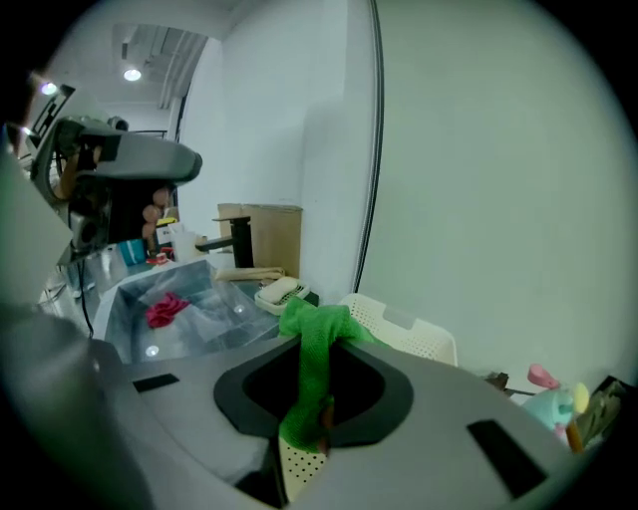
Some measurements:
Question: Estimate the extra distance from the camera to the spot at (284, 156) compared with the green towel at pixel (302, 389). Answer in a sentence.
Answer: Depth difference is 12.2 inches.

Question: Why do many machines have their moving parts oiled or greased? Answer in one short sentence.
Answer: Lubrication reduces friction and wear between the moving parts.

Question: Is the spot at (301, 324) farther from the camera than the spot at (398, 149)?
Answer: No

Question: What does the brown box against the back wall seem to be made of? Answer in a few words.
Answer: Probably cardboard.

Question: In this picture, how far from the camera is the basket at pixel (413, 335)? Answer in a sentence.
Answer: I'd estimate 11.0 inches.

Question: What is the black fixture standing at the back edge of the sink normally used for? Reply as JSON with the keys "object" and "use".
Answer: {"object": "faucet", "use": "running water into the sink"}

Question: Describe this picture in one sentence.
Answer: A gripper holds a bright green cloth near a sink with a pink cloth in it, with a white perforated basket beside a pale wall and a grey robot arm on the left.

